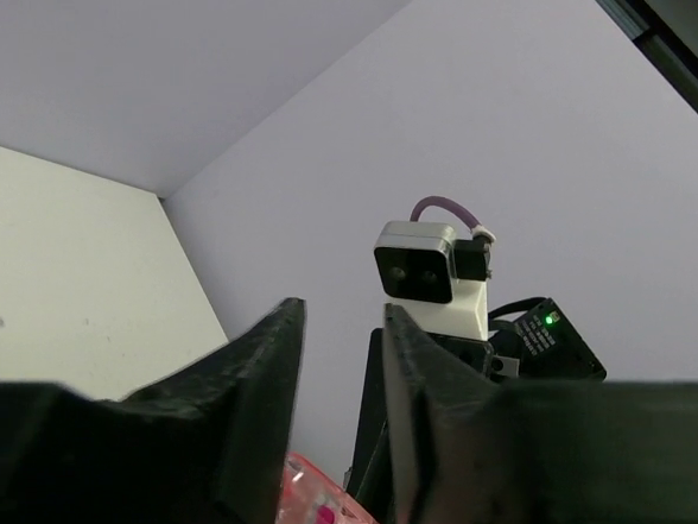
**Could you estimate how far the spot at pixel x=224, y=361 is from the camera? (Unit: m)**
0.094 m

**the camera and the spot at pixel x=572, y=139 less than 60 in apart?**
yep

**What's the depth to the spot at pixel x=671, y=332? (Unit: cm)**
67.6 cm

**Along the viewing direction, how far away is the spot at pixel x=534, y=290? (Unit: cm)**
74.8 cm

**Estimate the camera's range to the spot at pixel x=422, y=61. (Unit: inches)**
33.5 in

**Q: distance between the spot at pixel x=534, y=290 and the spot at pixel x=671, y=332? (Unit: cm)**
20.1 cm

